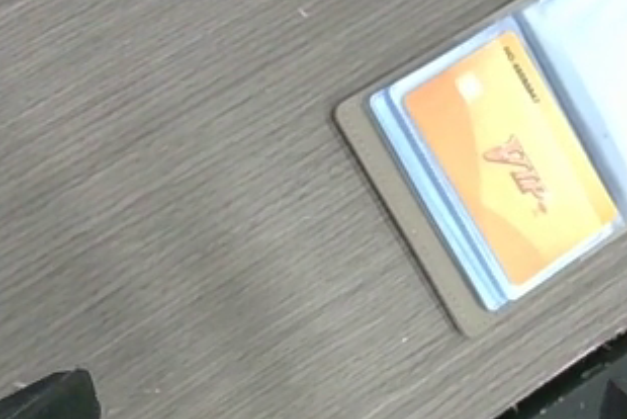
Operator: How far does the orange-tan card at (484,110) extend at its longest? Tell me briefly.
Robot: Approximately 8.6 cm.
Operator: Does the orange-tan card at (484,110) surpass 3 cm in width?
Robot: yep
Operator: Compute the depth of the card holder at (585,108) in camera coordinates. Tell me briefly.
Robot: 34.6 cm or so.
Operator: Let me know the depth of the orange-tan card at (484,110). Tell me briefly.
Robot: Roughly 33.5 cm.
